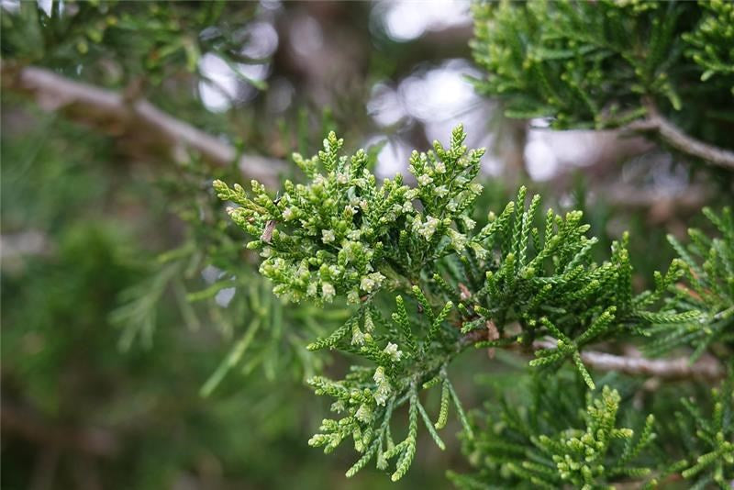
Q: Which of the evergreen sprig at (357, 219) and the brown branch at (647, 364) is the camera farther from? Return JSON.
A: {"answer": "brown branch"}
